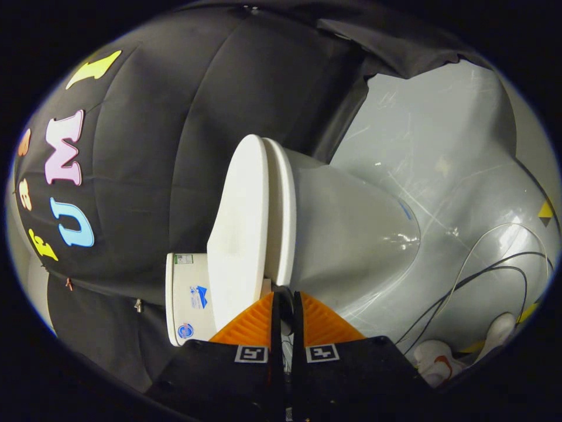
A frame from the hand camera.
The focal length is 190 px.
distance camera to the tank near (187,299):
0.440 m
point (217,341) z distance from camera:
0.071 m
line length the floor near (436,146) to the tank near (187,299):
0.885 m
distance to point (301,119) minus distance to the floor near (436,146):
0.247 m
camera range to point (170,199):
0.674 m
